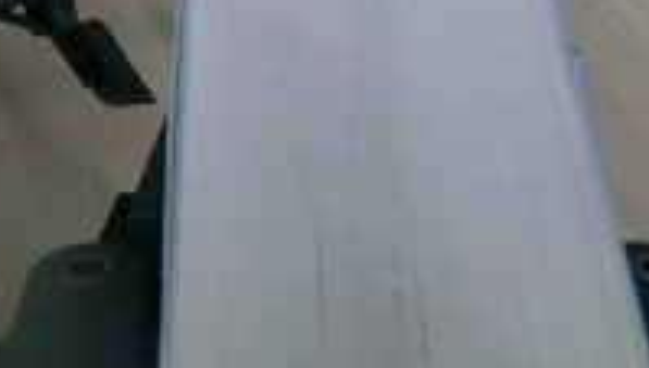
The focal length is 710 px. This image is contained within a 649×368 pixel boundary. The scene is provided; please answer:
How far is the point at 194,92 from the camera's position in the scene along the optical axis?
76 millimetres

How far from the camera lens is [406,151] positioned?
0.075 m

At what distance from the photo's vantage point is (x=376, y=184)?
7.3 cm

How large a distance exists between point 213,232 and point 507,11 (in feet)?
0.140

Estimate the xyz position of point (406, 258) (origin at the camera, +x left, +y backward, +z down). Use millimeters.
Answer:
(-8, -70, 7)

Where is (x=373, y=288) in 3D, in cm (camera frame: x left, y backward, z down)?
(-0.4, -6.9, 1.0)

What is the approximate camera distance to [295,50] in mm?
79

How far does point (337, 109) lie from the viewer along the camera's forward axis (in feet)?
0.250

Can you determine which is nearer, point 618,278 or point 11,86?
point 618,278

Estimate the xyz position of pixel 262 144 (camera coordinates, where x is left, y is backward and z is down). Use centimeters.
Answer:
(0.7, -7.4, -0.4)

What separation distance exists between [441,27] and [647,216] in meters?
0.291

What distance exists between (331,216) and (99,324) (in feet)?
0.082

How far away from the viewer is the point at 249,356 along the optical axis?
65 millimetres

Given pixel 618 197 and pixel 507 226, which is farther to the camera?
pixel 618 197

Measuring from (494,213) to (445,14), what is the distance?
0.024 meters

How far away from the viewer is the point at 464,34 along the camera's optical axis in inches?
3.19

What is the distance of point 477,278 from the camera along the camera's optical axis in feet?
0.229

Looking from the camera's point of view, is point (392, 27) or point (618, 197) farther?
point (618, 197)

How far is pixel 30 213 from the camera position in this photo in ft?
1.074
